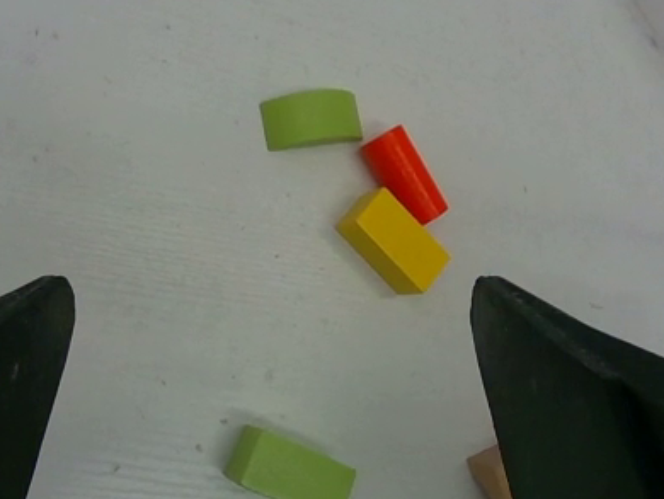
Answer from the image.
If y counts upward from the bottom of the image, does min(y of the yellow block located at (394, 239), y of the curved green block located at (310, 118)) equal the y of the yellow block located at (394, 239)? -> yes
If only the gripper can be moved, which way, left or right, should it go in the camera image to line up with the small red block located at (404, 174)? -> right
